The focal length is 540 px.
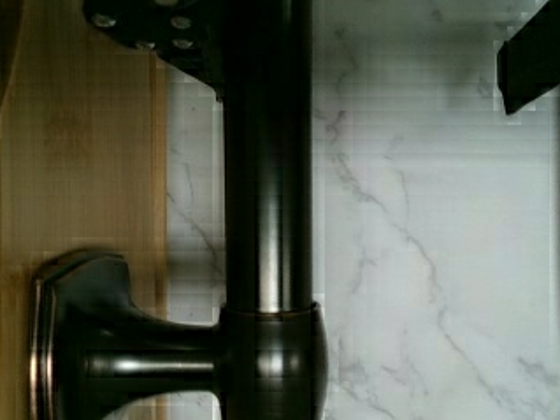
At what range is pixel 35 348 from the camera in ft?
0.382

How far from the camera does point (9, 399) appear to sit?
108 millimetres

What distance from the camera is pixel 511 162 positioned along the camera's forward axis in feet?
0.673

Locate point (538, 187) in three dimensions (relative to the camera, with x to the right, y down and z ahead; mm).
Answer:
(95, -8, 205)

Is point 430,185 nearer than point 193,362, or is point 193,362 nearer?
point 193,362

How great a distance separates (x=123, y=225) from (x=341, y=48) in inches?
4.24

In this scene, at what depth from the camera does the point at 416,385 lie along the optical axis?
8.38 inches

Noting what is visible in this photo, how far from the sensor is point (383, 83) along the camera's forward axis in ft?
0.686

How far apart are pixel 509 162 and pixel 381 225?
52mm

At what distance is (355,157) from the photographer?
212mm

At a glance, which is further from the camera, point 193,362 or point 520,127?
point 520,127

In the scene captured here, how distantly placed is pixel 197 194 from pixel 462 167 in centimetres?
10.3

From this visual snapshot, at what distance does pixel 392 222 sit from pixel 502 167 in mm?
45

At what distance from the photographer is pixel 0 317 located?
4.16 inches

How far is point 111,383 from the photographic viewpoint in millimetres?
120

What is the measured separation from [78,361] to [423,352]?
138mm

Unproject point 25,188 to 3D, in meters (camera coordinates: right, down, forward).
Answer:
(-0.055, -0.005, 0.115)

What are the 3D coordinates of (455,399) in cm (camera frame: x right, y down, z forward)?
(6.7, 7.2, 21.1)

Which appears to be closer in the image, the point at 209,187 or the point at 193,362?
the point at 193,362

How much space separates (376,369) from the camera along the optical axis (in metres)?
0.214

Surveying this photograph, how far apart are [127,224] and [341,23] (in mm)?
112
